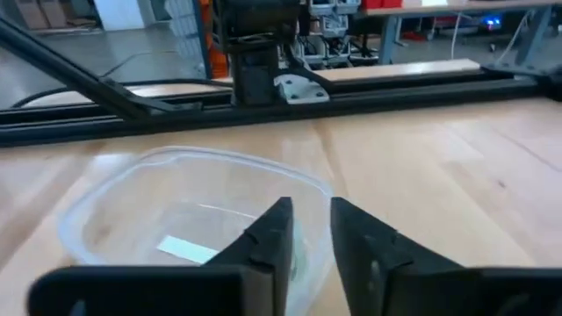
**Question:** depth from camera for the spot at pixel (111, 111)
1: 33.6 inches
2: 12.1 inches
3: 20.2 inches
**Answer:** 2

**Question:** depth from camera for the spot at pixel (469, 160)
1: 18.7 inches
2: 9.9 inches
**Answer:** 2

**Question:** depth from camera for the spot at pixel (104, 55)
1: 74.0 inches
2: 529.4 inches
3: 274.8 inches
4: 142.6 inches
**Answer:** 4

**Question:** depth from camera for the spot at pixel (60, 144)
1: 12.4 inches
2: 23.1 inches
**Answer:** 1

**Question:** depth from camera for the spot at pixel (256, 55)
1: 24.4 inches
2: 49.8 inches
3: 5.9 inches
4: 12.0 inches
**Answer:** 4

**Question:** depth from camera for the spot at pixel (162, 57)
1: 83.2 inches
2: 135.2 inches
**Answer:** 2

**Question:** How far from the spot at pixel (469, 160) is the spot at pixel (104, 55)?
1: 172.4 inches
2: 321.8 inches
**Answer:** 1

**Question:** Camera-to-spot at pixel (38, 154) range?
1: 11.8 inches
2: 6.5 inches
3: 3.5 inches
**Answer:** 1

